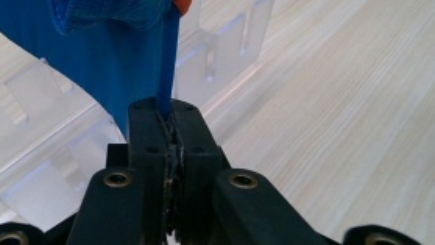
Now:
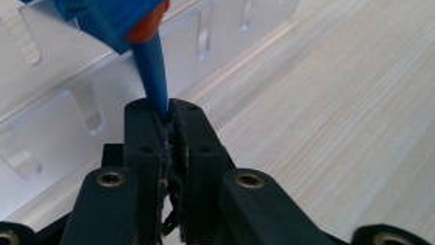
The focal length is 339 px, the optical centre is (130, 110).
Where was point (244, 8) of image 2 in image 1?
[206, 64]
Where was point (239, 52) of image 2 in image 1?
[209, 97]
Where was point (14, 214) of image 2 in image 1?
out of view
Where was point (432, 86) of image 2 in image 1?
[384, 120]
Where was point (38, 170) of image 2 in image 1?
hidden
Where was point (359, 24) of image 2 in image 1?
[318, 63]
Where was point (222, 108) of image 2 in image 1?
hidden
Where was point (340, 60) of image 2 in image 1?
[301, 99]
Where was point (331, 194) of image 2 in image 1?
hidden
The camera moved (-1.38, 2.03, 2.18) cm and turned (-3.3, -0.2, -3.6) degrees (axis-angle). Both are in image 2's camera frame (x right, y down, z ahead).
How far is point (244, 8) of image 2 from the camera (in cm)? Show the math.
Same point in image 1: (206, 64)
Lens distortion: small
Without the rotation = (206, 64) rotated by (3.3, 0.2, 3.6) degrees = (211, 49)
Disparity in y = 49 - 8 = 41 px
Pixels from centre = 49 - 110 = -61 px
Depth = (focal length · move down - pixels from centre · move ahead) / disparity = (339 · 2.03 - (-61) · 2.18) / 41 = (688.17 - (-132.98)) / 41 = 821.15 / 41 = 20.0 cm
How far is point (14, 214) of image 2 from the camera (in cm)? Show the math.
Same point in image 1: out of view, so can't triangulate
Depth by eye ≈ 17.6 cm
